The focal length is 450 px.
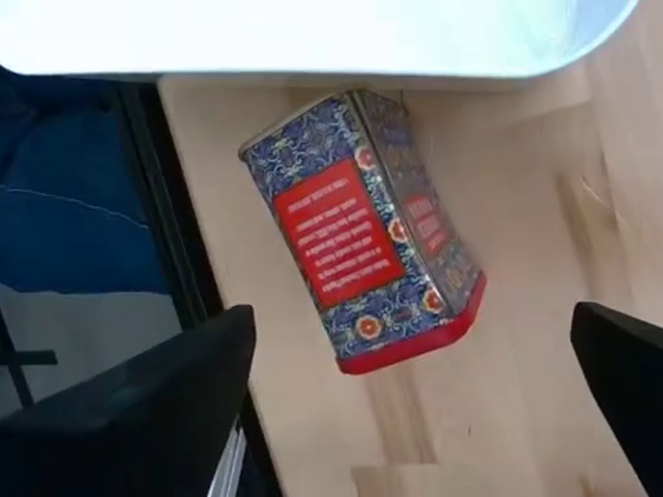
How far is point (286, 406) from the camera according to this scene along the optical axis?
0.24 m

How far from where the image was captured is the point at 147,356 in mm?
79

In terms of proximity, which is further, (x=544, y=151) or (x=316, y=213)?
(x=544, y=151)

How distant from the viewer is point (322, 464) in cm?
23.8

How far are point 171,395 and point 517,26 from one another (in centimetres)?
16.5

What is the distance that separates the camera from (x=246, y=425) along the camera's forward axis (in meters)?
0.24

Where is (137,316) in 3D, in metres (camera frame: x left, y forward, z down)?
(0.493, 1.189, 0.175)

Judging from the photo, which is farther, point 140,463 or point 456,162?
point 456,162

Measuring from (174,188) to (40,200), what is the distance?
31.6cm

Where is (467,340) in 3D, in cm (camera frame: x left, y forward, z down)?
(-6.0, 19.3, 4.1)

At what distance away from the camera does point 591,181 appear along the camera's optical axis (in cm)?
16.1

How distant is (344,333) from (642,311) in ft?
0.39

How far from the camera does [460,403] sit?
20.0 cm

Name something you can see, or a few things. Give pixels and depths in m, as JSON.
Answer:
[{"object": "white tray", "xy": [276, 33], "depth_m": 0.195}, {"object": "red-labelled tin", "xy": [362, 227], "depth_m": 0.127}]

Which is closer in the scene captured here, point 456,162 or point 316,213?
point 316,213

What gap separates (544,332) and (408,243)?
0.09 meters

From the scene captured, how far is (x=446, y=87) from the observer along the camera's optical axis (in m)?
0.17

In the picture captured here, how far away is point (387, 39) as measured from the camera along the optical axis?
0.18 m
